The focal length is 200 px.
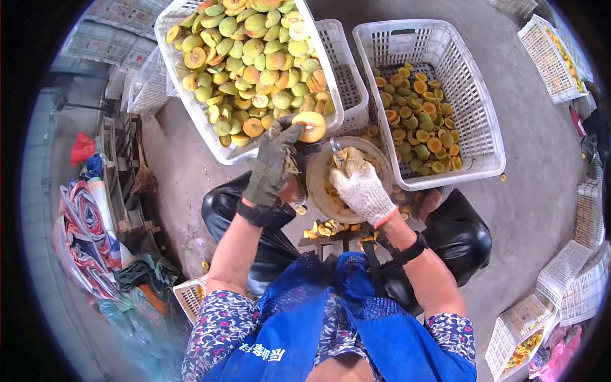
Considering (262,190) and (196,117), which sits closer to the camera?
(262,190)

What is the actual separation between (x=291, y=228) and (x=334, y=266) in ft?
1.518

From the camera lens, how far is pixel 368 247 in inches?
19.64

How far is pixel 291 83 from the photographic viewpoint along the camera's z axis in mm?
439

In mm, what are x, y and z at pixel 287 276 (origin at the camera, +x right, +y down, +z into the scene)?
(-70, 176, 407)

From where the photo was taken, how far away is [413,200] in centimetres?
69.7

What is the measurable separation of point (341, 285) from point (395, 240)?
15.5cm

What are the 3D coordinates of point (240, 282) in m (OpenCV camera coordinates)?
(-0.150, 0.163, 0.326)

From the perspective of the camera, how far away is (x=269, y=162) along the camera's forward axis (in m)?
0.288

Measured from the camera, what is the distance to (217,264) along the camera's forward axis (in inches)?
11.77

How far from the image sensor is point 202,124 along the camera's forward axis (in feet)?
1.396

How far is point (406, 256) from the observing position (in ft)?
0.943

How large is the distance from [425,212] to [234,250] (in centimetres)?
58.7

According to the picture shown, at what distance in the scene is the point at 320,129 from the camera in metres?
0.312

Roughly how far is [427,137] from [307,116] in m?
0.482

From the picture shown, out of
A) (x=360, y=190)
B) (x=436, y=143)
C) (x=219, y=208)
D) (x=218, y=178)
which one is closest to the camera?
(x=360, y=190)

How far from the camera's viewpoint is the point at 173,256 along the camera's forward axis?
1111 mm

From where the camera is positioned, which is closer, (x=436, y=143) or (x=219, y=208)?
(x=219, y=208)

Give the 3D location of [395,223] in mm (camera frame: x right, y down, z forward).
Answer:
(116, 40, 281)

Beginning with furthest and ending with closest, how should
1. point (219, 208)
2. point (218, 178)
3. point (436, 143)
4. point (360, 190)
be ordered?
1. point (218, 178)
2. point (436, 143)
3. point (219, 208)
4. point (360, 190)

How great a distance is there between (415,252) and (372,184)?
133 mm

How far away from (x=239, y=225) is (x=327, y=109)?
0.354m
